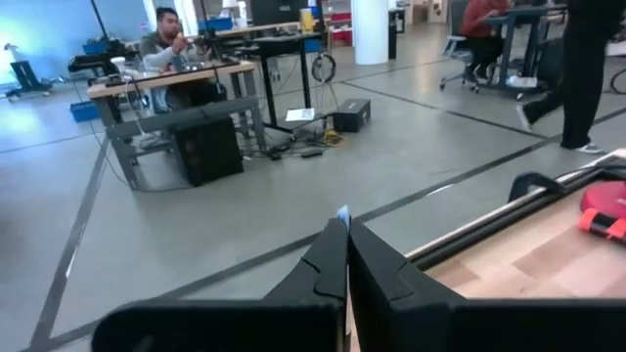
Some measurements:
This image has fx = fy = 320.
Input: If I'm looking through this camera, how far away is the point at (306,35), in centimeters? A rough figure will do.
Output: 281 centimeters
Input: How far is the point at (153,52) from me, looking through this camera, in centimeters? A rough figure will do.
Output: 257 centimeters
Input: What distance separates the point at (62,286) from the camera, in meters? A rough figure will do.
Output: 1.67 meters
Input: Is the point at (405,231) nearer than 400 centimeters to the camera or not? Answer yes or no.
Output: yes
